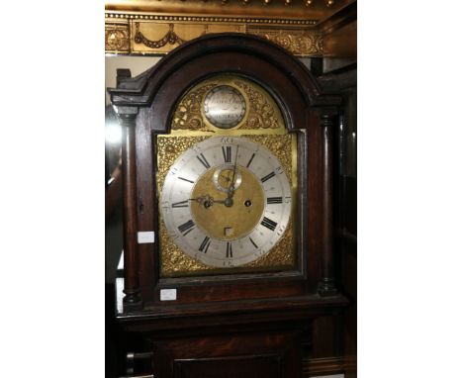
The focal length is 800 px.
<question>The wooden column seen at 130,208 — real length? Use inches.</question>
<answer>16.9 in</answer>
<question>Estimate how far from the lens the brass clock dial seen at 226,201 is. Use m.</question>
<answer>1.752 m</answer>
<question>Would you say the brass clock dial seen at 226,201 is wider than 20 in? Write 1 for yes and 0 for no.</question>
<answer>0</answer>
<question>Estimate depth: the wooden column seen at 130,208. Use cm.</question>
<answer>171.0 cm</answer>
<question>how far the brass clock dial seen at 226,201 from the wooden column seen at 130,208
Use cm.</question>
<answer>21.0 cm</answer>
